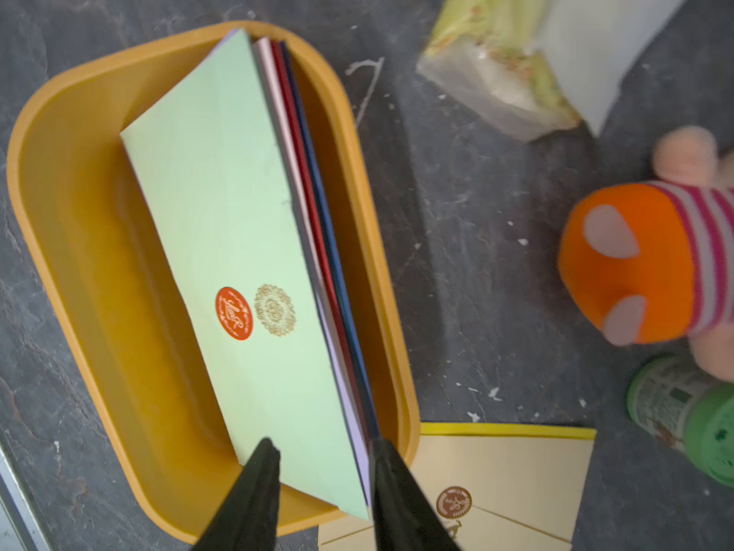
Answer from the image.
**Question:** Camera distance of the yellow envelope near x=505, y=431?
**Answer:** Approximately 26.5 centimeters

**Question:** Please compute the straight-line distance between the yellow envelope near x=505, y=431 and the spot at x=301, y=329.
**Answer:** Approximately 20.6 centimeters

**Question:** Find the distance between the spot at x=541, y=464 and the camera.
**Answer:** Approximately 27.5 centimeters

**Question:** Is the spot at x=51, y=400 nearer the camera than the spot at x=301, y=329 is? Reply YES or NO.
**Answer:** NO

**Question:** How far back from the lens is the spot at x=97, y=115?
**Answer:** Approximately 14.5 centimeters

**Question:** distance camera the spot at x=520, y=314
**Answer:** Approximately 25.1 centimeters

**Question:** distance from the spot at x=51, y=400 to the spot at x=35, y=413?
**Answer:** Approximately 1.6 centimeters

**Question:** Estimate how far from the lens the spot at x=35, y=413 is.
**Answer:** Approximately 20.1 centimeters

